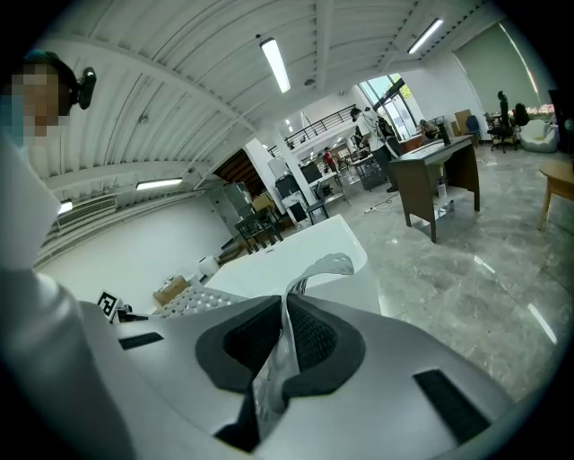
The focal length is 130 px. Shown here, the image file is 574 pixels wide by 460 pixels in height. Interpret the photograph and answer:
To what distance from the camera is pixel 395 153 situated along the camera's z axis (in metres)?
1.70

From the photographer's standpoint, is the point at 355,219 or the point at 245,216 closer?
the point at 355,219

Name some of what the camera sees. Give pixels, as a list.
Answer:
- bath mat (284,346)

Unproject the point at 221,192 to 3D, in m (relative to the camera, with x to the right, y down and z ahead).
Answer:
(-2.357, -1.288, 4.710)

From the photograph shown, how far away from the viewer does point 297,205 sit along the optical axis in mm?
3015

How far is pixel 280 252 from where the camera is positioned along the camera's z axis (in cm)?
120.3

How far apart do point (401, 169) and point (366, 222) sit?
3.450 feet

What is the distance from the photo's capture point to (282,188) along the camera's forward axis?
3.62m

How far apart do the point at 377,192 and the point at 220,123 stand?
3.70 meters

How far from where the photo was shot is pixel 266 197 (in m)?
3.63

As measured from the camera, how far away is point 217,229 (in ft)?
15.89

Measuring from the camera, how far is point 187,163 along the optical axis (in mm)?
2774

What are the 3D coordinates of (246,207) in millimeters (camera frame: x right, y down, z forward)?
(-1120, -566, 3882)

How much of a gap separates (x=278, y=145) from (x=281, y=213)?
1.83 meters

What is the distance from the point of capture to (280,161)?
4636 millimetres

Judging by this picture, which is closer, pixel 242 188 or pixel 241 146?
pixel 241 146

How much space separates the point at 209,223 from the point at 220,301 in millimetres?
4974

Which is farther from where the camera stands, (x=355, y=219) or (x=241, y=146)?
(x=241, y=146)
